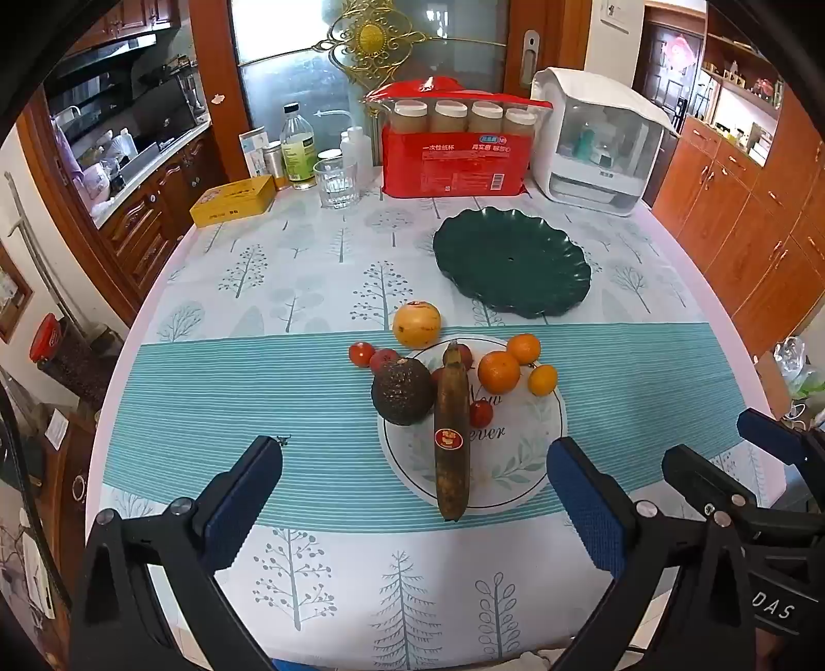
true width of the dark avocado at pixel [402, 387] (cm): 5.6
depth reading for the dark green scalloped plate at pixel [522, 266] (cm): 44.5
